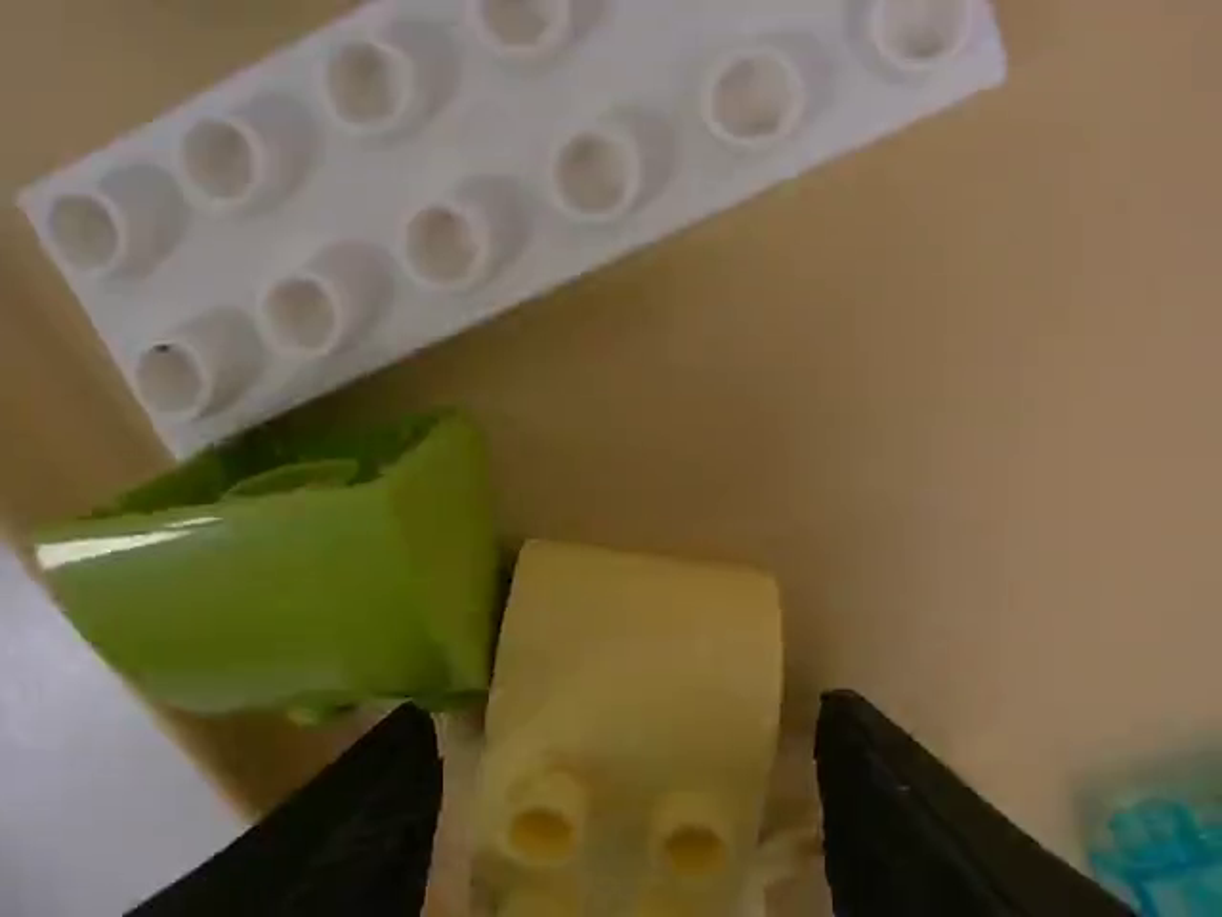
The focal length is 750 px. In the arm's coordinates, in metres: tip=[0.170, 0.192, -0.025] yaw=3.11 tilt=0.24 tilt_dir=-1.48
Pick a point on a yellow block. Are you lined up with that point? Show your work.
Yellow block: pixel (640, 640)
Spot straight below the gripper: (631, 736)
Gap right in the picture: about 0.001 m
Gap up in the picture: about 0.019 m
Picture right, in the arm's axes = (cos(yaw), sin(yaw)) = (cos(3.11), sin(3.11)) = (-1.000, 0.032)
Picture up, in the arm's axes = (-sin(yaw), cos(yaw)) = (-0.032, -1.000)
Move = gap right * picture right + gap up * picture up = 0.001 * (-1.000, 0.032) + 0.019 * (-0.032, -1.000) = (-0.002, -0.019) m
New position = tip + move = (0.170, 0.192) + (-0.002, -0.019) = (0.168, 0.173) m
Length of the move = sqrt((-0.002)^2 + (-0.019)^2) = 0.019 m
Lined up (within 0.02 m)? 0.019 < 0.02, so yes
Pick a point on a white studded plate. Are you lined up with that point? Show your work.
White studded plate: pixel (518, 172)
Spot straight below the gripper: (631, 736)
Gap right in the picture: about -0.011 m
Gap up in the picture: about 0.068 m
Picture right, in the arm's axes = (cos(yaw), sin(yaw)) = (cos(3.11), sin(3.11)) = (-1.000, 0.032)
Picture up, in the arm's axes = (-sin(yaw), cos(yaw)) = (-0.032, -1.000)
Move = gap right * picture right + gap up * picture up = -0.011 * (-1.000, 0.032) + 0.068 * (-0.032, -1.000) = (0.009, -0.068) m
New position = tip + move = (0.170, 0.192) + (0.009, -0.068) = (0.179, 0.124) m
Length of the move = sqrt(0.009^2 + (-0.068)^2) = 0.069 m
Lined up (within 0.02 m)? 0.069 >= 0.02, so no
